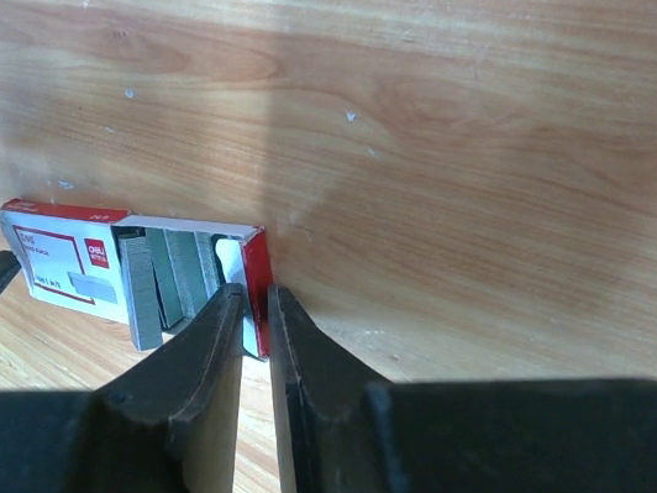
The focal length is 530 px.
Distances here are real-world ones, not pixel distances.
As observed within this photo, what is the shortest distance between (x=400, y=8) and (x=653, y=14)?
0.132 feet

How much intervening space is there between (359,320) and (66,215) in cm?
10.5

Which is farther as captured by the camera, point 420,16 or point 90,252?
point 90,252

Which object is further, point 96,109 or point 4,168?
point 4,168

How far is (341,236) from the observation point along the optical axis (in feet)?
0.433

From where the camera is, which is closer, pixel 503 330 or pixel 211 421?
pixel 211 421

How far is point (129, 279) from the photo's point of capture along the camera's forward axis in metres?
0.159

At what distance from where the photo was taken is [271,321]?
13.3 centimetres

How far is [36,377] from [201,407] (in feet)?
0.808

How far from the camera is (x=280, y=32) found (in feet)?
0.378

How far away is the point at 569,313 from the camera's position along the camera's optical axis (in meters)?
0.114

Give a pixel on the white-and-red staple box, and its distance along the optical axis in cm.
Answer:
[67, 263], 17.6 cm

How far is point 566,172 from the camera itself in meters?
0.102

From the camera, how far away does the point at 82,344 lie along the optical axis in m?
0.221

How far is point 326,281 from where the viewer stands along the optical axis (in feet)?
0.461

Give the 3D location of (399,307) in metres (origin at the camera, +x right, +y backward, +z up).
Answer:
(0.017, -0.133, -0.015)

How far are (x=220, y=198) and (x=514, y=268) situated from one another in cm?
7.7

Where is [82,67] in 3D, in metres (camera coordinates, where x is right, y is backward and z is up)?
(-0.073, -0.148, 0.053)
